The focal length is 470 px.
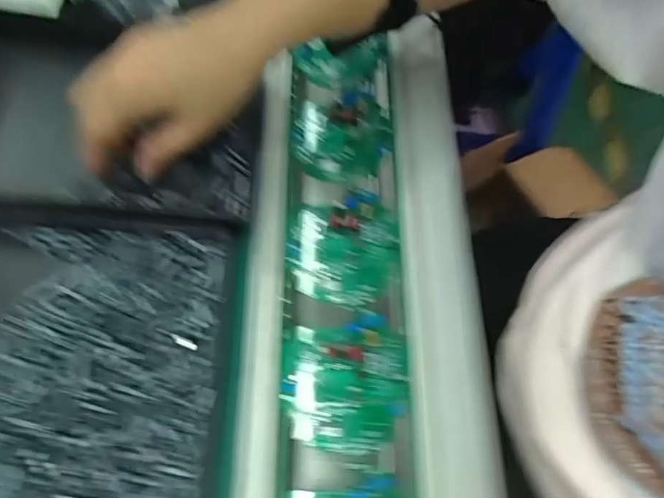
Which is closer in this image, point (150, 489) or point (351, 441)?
point (150, 489)

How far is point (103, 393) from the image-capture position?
280 mm

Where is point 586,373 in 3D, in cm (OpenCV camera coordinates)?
(17.3, 8.5, 31.6)

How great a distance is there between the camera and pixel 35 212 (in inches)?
12.13

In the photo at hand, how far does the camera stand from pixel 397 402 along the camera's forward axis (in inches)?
12.65

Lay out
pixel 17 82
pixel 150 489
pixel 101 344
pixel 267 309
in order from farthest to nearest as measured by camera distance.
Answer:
pixel 17 82
pixel 267 309
pixel 101 344
pixel 150 489

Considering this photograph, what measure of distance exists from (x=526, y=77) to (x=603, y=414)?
3.017 ft

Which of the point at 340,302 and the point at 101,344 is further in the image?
the point at 340,302

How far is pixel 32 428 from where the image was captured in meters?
0.269

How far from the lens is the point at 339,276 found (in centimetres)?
36.0

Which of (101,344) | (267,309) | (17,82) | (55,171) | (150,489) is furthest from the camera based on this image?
(55,171)

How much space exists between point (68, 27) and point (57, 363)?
0.854 ft

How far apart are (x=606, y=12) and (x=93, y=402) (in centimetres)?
40.1

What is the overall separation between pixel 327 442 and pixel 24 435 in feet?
0.580

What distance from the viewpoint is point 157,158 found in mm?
333

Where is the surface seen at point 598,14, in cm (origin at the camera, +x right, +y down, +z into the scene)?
(17.6, -15.5, 30.6)

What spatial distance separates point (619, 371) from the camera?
283mm

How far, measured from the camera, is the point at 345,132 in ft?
1.345

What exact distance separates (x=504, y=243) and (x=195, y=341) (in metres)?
0.427

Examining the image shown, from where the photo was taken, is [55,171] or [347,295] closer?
[347,295]

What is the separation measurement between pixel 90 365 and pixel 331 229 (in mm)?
189

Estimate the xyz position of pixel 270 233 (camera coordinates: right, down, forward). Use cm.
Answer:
(-4.7, -1.2, 36.1)

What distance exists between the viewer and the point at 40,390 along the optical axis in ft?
0.913
